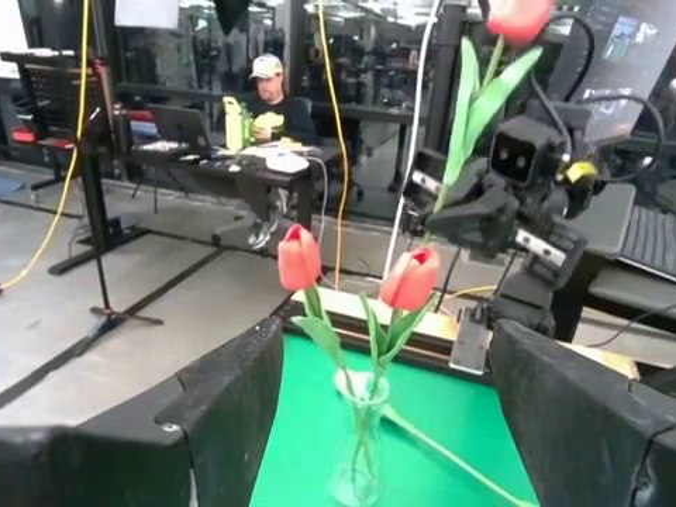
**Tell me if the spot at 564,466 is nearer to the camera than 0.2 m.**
yes

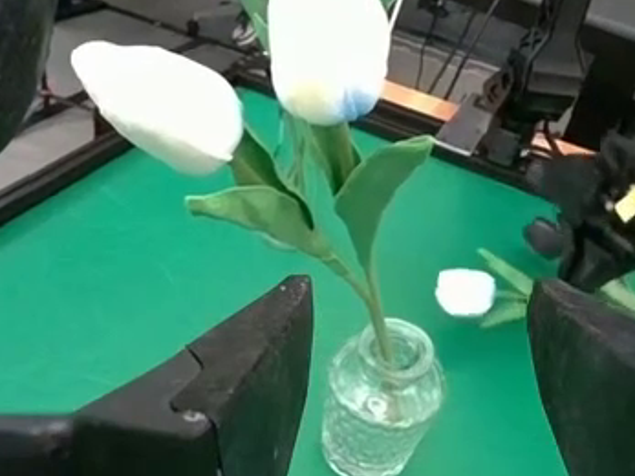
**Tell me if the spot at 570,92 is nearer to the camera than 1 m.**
yes

